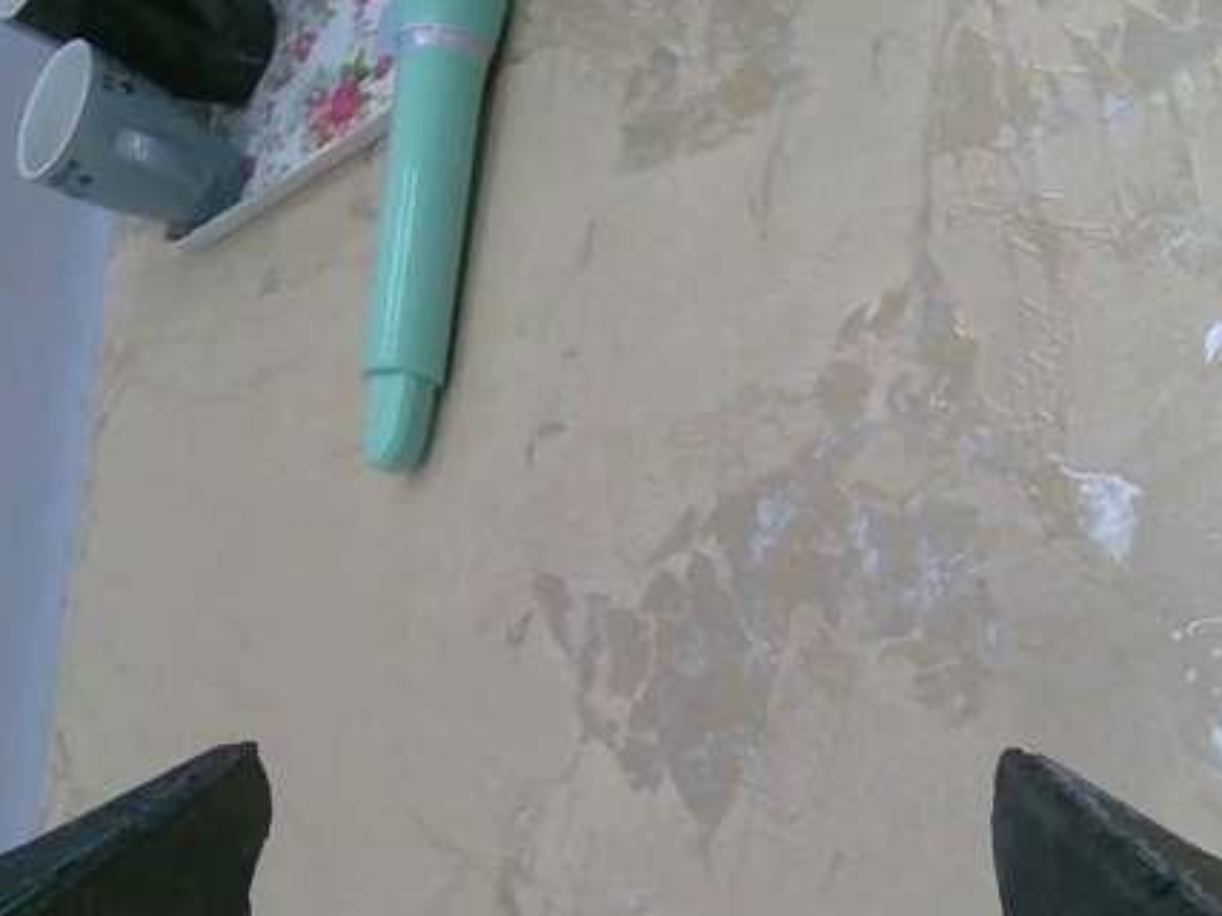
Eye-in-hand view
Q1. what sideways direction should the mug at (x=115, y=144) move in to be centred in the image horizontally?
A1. right

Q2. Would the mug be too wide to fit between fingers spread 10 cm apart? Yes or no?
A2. no

